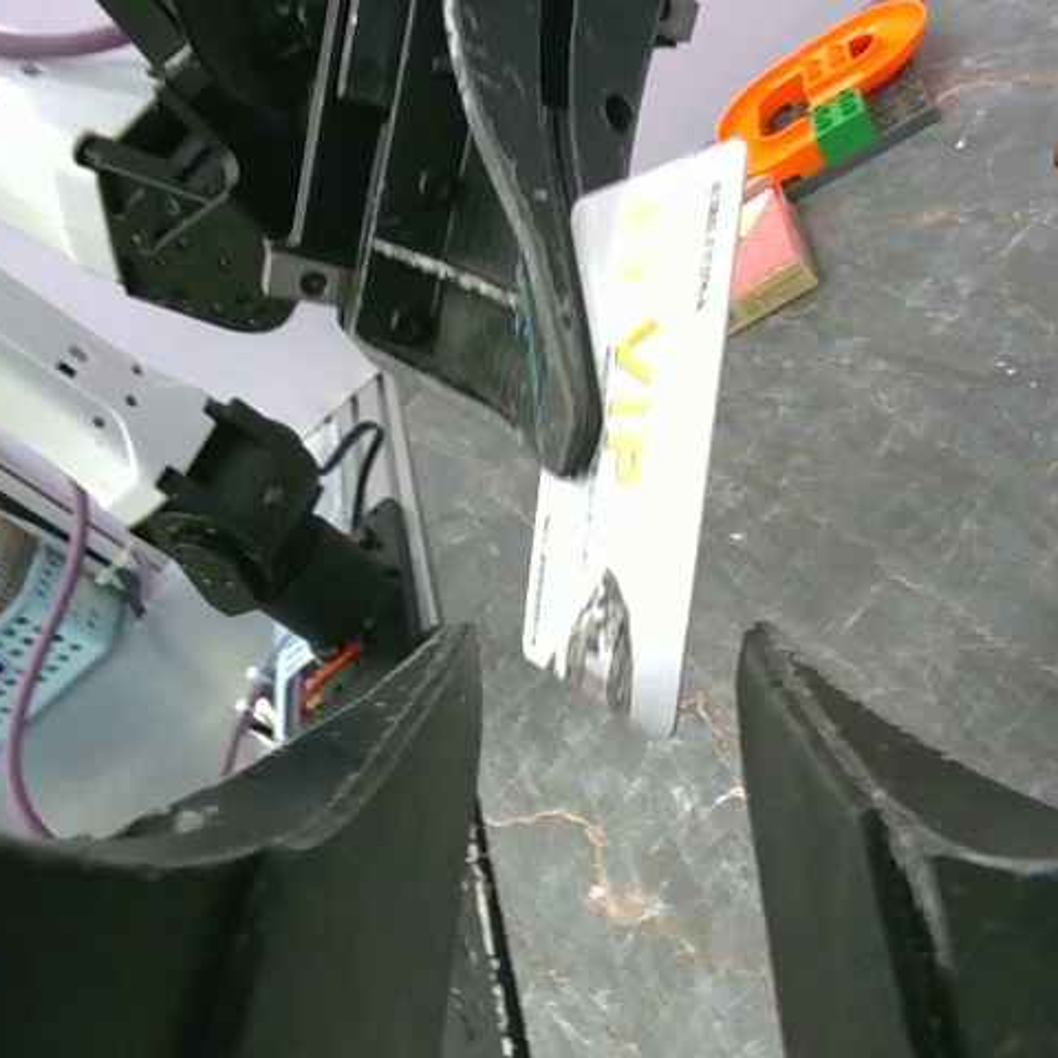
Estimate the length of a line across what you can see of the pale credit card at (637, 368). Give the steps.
Physical size ≈ 8.4 cm
Endpoints: (597, 694), (662, 167)
Size in pixels = √((662 − 597)² + (694 − 167)²) = 531 px
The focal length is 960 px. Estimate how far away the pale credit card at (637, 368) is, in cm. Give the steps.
Distance from the camera = focal length × physical size ÷ size in pixels = 960 × 8.4 ÷ 531 = 15.2 cm
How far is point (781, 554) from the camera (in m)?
0.40
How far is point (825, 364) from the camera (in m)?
0.46
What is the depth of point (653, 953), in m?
0.32
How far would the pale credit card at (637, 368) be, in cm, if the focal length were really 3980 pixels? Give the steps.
Distance from the camera = focal length × physical size ÷ size in pixels = 3980 × 8.4 ÷ 531 = 63.0 cm
